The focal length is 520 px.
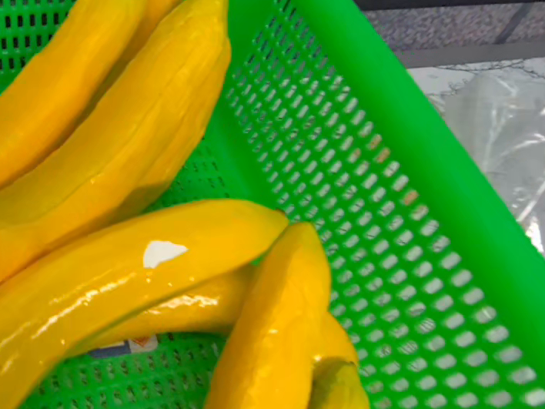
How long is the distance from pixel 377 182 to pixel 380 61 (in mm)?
51

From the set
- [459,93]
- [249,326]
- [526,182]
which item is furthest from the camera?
[459,93]

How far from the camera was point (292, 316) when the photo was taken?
215 mm

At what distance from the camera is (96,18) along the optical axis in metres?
0.231

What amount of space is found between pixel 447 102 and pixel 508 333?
0.835 feet

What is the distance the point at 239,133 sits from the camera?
1.062 ft

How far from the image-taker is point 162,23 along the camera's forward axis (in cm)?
24.1

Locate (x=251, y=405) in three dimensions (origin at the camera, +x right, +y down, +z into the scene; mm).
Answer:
(-8, 70, 198)

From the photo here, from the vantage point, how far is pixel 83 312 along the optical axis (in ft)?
0.581

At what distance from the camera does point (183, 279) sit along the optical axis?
19.8 centimetres

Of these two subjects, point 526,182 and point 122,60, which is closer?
point 122,60

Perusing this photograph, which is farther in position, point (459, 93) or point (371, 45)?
point (459, 93)

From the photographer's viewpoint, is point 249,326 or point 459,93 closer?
point 249,326

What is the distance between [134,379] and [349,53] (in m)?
0.172

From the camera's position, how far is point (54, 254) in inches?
7.18

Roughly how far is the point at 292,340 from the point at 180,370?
0.206 ft

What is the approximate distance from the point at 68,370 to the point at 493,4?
0.449 meters

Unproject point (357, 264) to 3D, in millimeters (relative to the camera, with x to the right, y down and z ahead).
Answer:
(35, 26, 261)

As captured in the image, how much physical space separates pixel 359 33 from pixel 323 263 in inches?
4.14

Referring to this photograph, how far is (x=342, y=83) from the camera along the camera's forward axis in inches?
10.54

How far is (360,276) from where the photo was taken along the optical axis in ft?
0.853

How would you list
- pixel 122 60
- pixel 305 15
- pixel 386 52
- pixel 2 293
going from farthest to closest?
pixel 305 15 > pixel 386 52 > pixel 122 60 > pixel 2 293

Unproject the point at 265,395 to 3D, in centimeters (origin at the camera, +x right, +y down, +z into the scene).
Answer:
(-0.4, 6.7, 20.0)
